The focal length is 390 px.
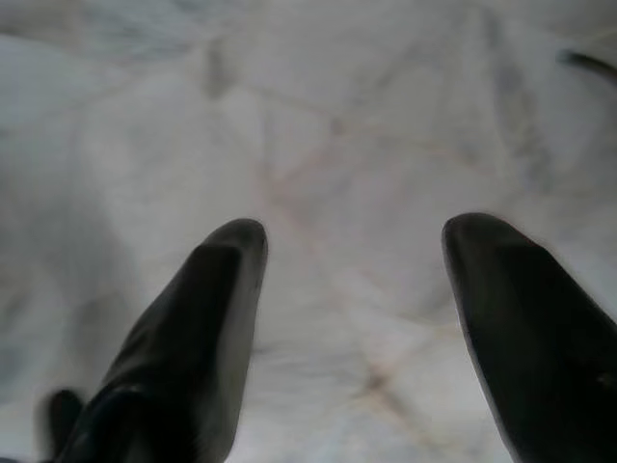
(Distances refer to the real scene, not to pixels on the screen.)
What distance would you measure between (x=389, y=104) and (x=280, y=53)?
0.257 meters

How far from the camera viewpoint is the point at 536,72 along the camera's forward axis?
0.864m

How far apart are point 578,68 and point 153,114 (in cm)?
93.5

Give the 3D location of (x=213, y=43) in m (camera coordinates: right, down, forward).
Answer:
(-0.204, -0.387, 0.832)

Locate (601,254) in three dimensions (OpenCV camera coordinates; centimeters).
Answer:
(63.4, 5.9, 85.5)

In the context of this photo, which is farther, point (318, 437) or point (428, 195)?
point (428, 195)

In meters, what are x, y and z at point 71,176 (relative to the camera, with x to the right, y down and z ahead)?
(-0.506, -0.108, 0.833)

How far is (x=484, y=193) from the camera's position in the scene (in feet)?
2.759

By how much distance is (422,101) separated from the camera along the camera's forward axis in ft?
2.765

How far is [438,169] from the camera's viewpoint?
0.837 meters

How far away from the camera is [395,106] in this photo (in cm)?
84.0

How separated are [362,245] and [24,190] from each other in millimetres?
725

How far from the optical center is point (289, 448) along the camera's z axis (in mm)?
685

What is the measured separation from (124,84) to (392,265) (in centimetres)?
67.9

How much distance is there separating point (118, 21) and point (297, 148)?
471 millimetres

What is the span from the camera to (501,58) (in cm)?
85.9

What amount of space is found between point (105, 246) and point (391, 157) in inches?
24.86

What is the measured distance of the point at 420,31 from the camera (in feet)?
2.795

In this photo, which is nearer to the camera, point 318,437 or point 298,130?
point 318,437

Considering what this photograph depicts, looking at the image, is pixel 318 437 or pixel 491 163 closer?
pixel 318 437

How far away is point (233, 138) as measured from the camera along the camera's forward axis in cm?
82.2
